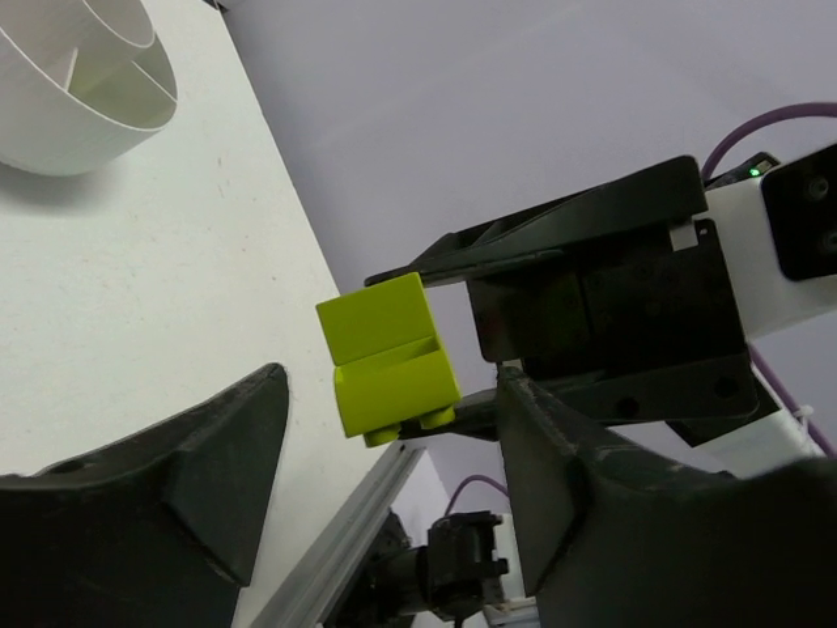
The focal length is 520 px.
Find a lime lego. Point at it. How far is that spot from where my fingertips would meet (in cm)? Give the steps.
Where the fingertips would meet: at (390, 376), depth ≈ 14.9 cm
Lime lego: at (386, 359), depth ≈ 14.5 cm
Ahead = object depth - fingertip depth = 14.5 - 14.9 = -0.4 cm
Right of the fingertips ≈ -0.1 cm
Down from the fingertips ≈ -0.5 cm
Straight-line distance = sqrt(ahead^2 + right^2 + down^2) = sqrt((-0.4)^2 + (-0.1)^2 + (-0.5)^2) = 0.6 cm
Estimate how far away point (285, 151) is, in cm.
79.5
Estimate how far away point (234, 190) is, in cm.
59.2
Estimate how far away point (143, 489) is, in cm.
7.0
